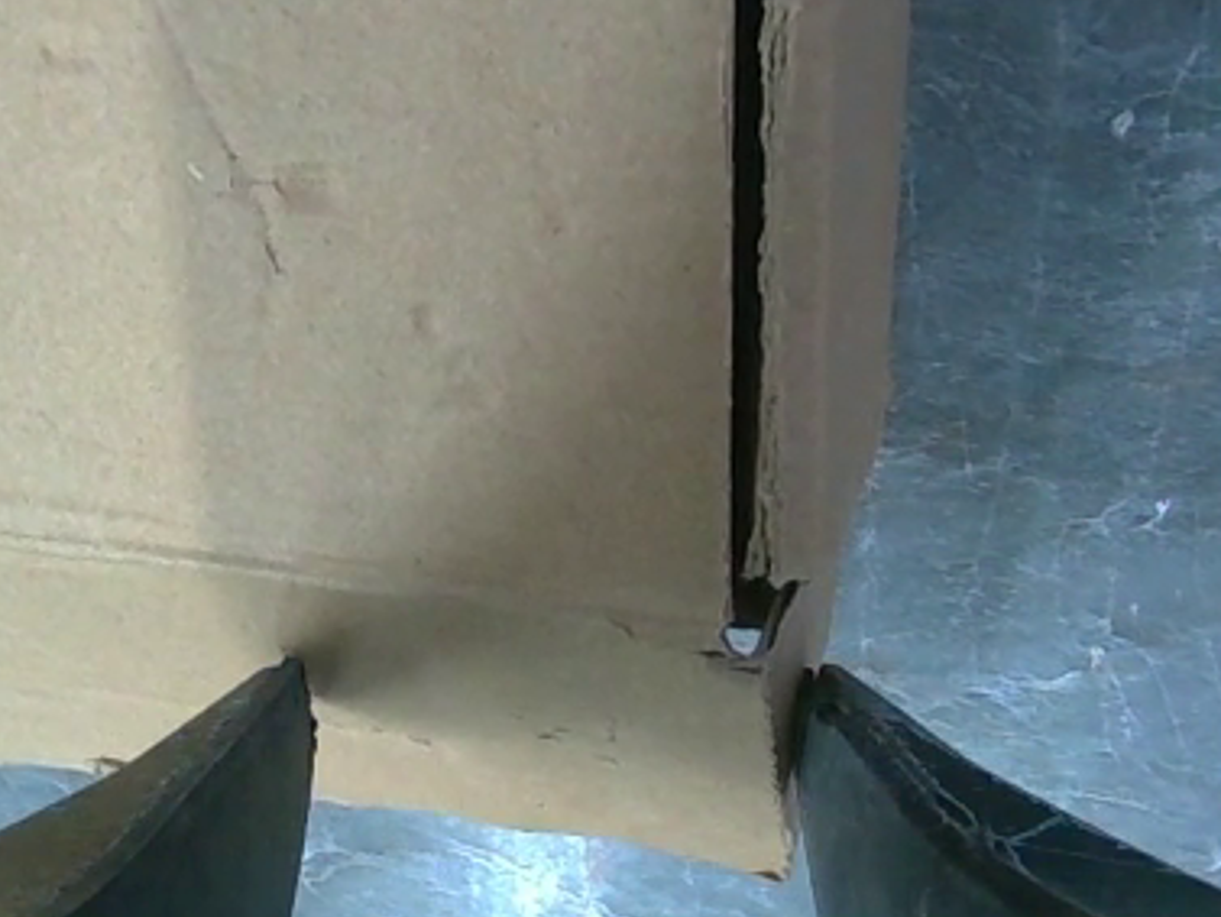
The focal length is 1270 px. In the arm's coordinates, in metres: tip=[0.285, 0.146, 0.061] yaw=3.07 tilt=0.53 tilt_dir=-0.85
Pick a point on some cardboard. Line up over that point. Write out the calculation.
Cardboard: at (144, 234)
Spot straight below the gripper: (548, 697)
Error right in the image ~ -0.038 m
Error up in the image ~ 0.054 m
Image right, in the arm's axes = (cos(yaw), sin(yaw)) = (cos(3.07), sin(3.07)) = (-0.997, 0.072)
Image up, in the arm's axes = (-sin(yaw), cos(yaw)) = (-0.072, -0.997)
Move = error right * image right + error up * image up = -0.038 * (-0.997, 0.072) + 0.054 * (-0.072, -0.997) = (0.034, -0.057) m
Goal = tip + move = (0.285, 0.146) + (0.034, -0.057) = (0.319, 0.089) m
Distance to move = sqrt(0.034**2 + (-0.057)**2) = 0.066 m
Already lined up (within 0.02 m)? 0.066 >= 0.02, so no
